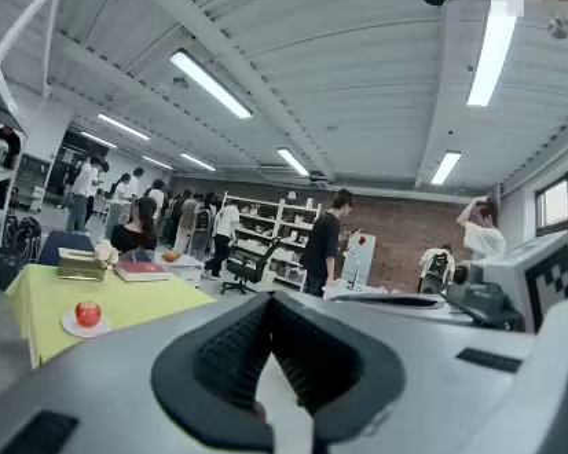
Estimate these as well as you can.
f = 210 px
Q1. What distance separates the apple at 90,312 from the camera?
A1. The depth is 1.5ft.

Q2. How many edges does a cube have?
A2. A cube has twelve edges.

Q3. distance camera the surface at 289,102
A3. 8.3ft or so.

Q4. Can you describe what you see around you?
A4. I'm in a large, bright room with a white ceiling, long strip lights and a brick wall at the back. Many people are standing around, with a line of them on the left, and white shelves full of items stand near the back wall. Close by on the left, a table with a yellow-green cloth holds a red apple on a white plate, a book and a box.

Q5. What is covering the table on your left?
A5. A yellow-green tablecloth

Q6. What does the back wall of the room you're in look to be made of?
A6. It looks to be made of brick.

